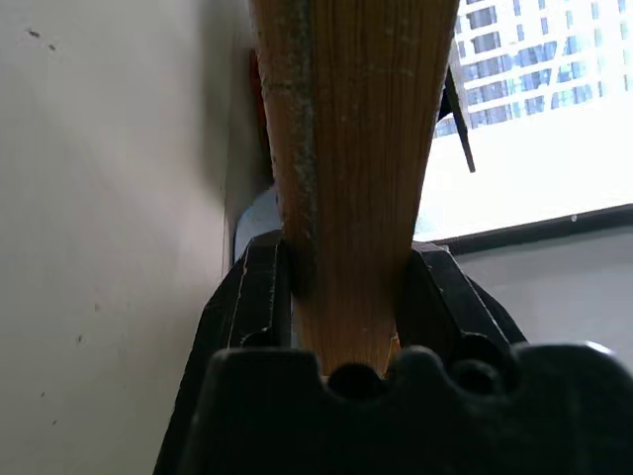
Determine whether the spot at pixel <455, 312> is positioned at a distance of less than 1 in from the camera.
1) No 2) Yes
1
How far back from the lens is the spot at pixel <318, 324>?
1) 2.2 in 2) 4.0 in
2
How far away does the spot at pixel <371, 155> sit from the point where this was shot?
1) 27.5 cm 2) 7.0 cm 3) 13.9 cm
2
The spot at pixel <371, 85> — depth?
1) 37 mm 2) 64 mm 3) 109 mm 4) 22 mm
2
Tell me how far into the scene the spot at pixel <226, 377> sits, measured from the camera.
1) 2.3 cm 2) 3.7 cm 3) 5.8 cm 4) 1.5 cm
3
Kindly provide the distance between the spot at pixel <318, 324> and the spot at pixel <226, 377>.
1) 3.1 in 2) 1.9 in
2
